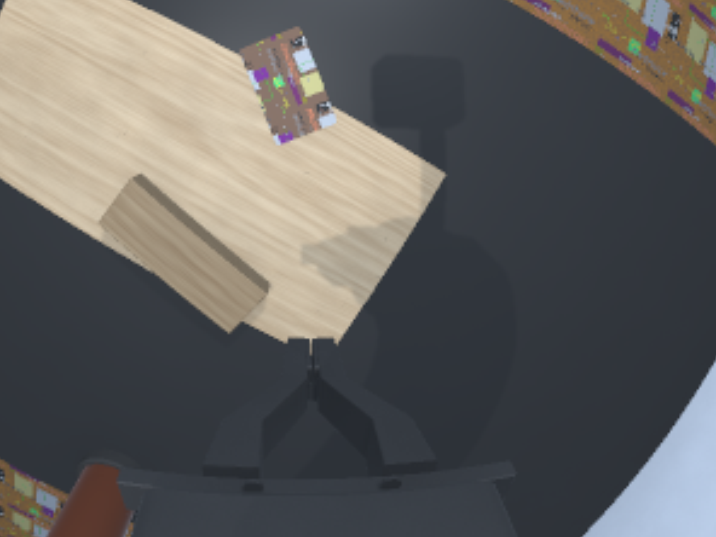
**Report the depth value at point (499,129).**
approx. 38.7 centimeters

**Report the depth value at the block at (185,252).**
approx. 36.6 centimeters

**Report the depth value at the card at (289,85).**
approx. 35.4 centimeters

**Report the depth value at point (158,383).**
approx. 44.1 centimeters

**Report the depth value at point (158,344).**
approx. 42.5 centimeters

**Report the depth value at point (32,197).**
approx. 35.9 centimeters

